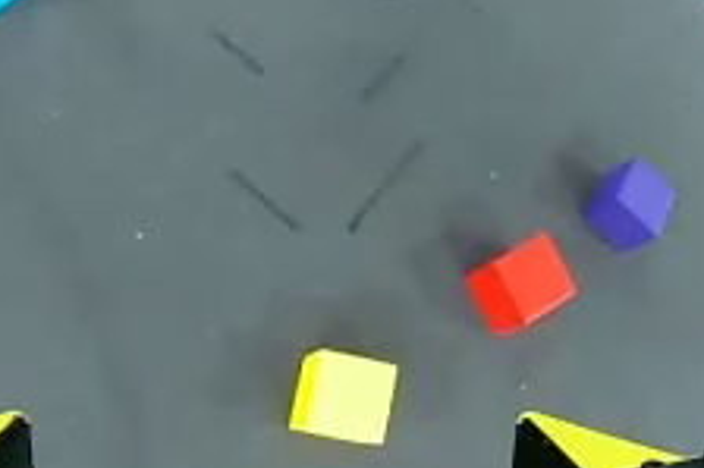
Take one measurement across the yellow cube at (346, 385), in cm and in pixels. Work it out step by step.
Physical size: about 3.1 cm
Edge pixels: (334, 439), (353, 356)
Apparent size = sqrt((353 - 334)^2 + (439 - 356)^2) = 85 px
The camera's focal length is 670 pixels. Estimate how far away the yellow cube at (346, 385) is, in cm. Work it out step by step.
Distance = focal length * physical size / apparent size = 670 * 3.1 / 85 = 24.4 cm
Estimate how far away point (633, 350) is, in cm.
29.5
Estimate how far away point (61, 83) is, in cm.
28.1
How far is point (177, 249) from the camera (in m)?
0.268
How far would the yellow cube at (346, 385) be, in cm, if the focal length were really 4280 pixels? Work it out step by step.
Distance = focal length * physical size / apparent size = 4280 * 3.1 / 85 = 156.1 cm
